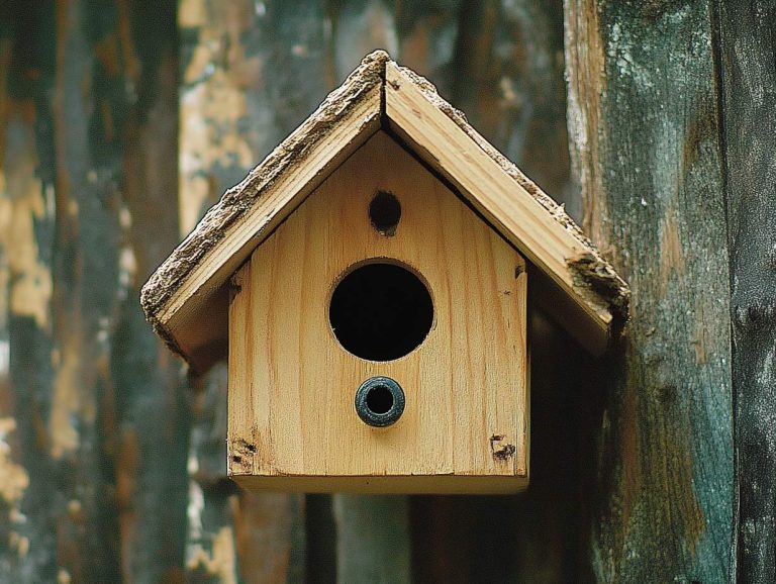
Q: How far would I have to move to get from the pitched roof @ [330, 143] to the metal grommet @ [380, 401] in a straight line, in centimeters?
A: ~11.9 cm.
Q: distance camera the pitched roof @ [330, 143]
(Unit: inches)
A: ~28.1 in.
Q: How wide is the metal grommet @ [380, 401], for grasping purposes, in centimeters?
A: ~2.2 cm.
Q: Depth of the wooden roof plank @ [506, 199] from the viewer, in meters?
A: ~0.706 m.
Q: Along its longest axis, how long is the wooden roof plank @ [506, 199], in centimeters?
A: ~15.0 cm.
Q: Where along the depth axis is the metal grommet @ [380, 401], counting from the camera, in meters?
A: ~0.739 m.
